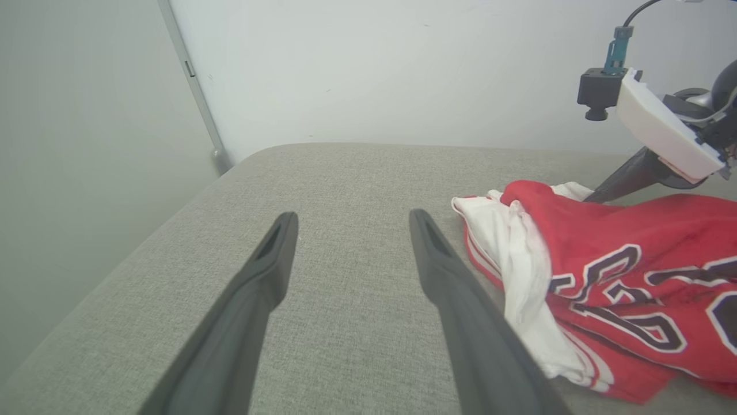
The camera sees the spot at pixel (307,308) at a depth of twenty-two centimetres.
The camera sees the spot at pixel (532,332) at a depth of seventeen centimetres.
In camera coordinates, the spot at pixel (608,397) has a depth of sixteen centimetres.
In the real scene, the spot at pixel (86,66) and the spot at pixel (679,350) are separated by seventy-eight centimetres, point to point.
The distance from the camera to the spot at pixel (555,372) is fifteen centimetres.
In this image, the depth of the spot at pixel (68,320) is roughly twenty-four centimetres.
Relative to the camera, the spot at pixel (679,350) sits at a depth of fourteen centimetres.
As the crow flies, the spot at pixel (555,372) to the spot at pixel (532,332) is two centimetres.
